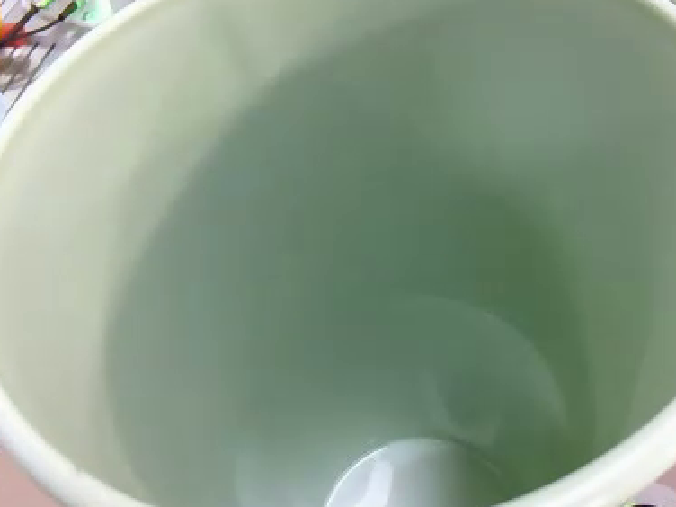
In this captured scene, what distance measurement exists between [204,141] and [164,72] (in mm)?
16

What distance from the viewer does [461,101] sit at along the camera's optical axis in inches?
4.96

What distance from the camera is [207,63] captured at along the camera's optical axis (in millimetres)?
118

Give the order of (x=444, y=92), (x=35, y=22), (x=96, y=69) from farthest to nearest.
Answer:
(x=35, y=22) → (x=444, y=92) → (x=96, y=69)

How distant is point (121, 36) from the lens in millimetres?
106

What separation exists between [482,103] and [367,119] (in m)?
0.024

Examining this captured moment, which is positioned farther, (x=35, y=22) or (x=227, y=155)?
(x=35, y=22)

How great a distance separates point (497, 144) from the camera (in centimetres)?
12.7

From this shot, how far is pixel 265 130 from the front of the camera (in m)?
0.130

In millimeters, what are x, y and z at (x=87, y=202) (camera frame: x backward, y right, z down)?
(-107, -43, -9)

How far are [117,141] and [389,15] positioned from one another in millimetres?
56

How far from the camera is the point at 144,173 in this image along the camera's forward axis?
117mm

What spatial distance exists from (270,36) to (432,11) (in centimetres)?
3.1

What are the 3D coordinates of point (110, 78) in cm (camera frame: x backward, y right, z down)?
(-10.6, -4.0, -3.0)

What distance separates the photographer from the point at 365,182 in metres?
0.140

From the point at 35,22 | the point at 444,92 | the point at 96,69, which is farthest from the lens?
the point at 35,22

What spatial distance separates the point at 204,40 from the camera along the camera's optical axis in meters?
0.116

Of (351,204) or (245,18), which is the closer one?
(245,18)

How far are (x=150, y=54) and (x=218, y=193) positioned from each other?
32 mm

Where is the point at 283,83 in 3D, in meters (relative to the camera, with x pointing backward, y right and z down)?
(-0.127, -0.011, -0.034)

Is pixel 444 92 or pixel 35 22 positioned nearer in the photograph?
pixel 444 92

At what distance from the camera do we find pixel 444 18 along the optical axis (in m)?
0.117
